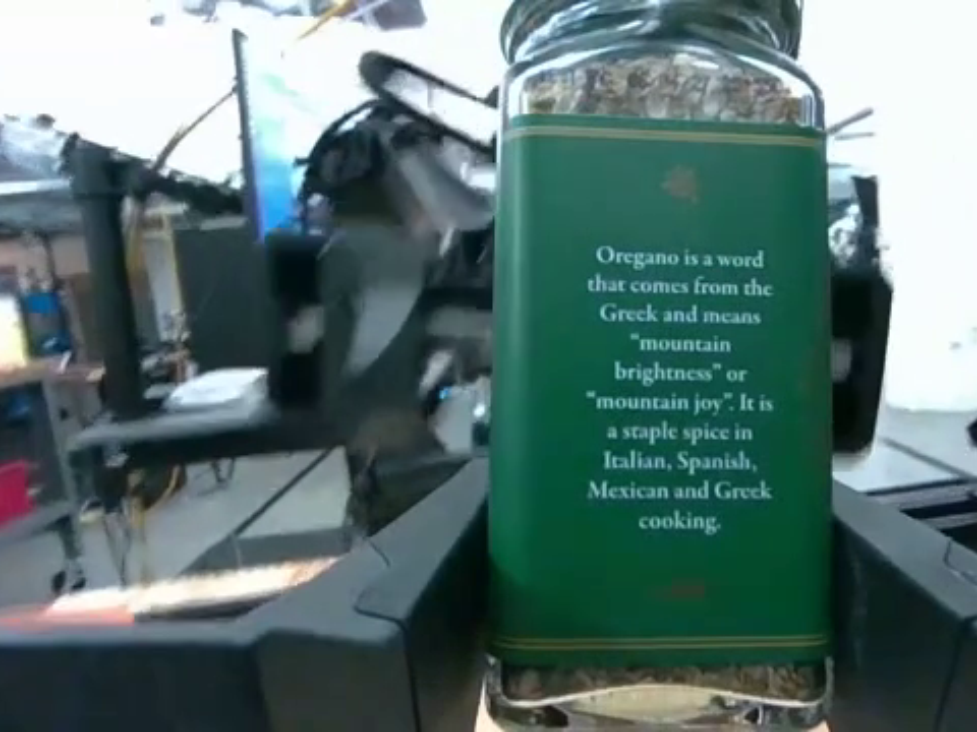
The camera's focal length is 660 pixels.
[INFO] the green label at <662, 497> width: 0.042m
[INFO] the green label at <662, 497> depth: 0.081m
